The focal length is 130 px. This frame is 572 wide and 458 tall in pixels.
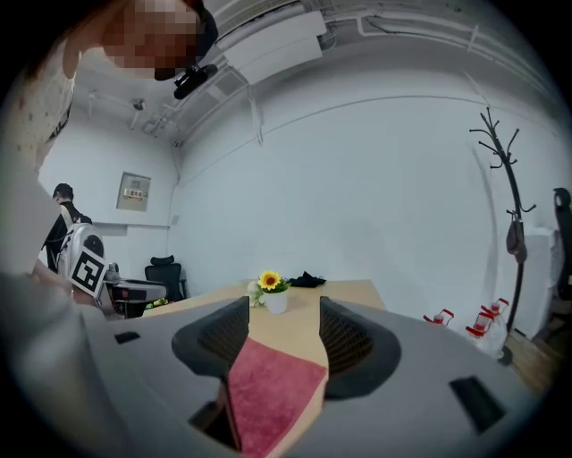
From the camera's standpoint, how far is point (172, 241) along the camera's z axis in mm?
1797

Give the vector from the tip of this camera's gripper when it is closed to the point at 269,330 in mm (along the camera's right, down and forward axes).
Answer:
(-44, 277, 285)

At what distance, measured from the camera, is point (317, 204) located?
3.053 feet

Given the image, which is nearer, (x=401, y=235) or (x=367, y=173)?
(x=401, y=235)

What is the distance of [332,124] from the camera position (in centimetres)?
89.2

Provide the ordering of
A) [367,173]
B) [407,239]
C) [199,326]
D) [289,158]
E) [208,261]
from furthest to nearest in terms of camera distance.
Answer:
[208,261] → [289,158] → [367,173] → [407,239] → [199,326]

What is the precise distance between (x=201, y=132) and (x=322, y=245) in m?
2.490

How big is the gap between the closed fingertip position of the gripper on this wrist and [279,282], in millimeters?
418

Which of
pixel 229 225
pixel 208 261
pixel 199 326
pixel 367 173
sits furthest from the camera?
pixel 208 261

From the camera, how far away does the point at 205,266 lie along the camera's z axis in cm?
147.5

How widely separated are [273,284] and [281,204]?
0.693 meters

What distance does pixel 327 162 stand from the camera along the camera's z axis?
2.974 feet

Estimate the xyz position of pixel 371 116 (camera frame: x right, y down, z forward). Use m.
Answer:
(0.671, -0.891, 0.754)

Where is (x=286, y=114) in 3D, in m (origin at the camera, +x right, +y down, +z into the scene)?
(0.016, -1.140, 1.083)

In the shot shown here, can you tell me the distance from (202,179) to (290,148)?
1.292 m

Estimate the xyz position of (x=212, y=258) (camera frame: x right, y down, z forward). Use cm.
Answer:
(-82.0, 30.0, 141.2)

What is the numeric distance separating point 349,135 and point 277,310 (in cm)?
121.0

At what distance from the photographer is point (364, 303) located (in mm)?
477

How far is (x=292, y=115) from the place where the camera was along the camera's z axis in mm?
1052

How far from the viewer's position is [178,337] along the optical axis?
1.71 inches

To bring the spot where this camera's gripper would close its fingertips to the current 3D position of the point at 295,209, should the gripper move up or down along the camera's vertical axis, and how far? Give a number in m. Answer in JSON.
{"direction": "up", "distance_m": 0.216}

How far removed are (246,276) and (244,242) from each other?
1.028 ft

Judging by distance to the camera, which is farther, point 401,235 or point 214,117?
point 214,117

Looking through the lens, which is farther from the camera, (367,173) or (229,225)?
(229,225)

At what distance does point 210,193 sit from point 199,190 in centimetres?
28.8

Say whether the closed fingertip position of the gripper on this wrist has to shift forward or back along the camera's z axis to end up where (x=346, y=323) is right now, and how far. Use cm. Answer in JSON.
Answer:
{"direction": "back", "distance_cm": 3.4}

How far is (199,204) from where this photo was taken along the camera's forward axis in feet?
5.186
